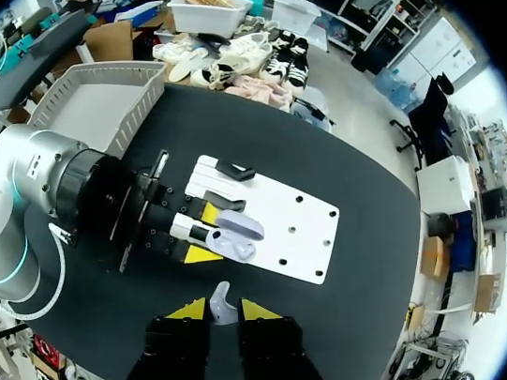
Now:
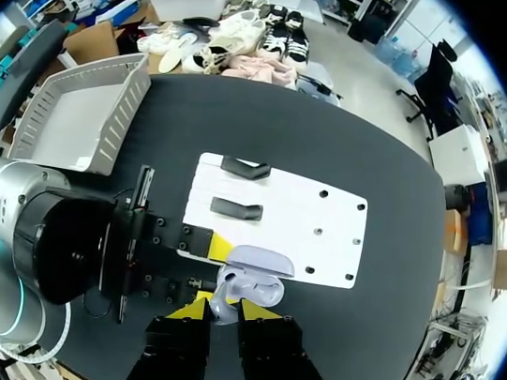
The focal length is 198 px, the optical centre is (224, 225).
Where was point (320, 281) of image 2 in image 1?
[291, 274]
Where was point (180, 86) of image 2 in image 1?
[186, 97]
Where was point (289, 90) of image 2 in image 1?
[282, 112]
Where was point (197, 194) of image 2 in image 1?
[193, 187]
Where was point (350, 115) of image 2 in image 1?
[334, 138]
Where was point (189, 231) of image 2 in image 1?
[190, 199]
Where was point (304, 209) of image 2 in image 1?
[281, 209]
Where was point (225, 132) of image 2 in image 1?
[221, 140]
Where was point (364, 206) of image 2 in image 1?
[335, 214]
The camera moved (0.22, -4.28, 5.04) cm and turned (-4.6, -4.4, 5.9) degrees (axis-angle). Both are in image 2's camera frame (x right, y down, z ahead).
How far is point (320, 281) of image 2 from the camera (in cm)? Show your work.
In image 1: (291, 274)
Lens distortion: too large to triangulate
Depth by eye ≈ 27.7 cm
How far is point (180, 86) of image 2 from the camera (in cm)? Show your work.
In image 1: (186, 97)
Lens distortion: too large to triangulate
Depth by eye ≈ 31.0 cm
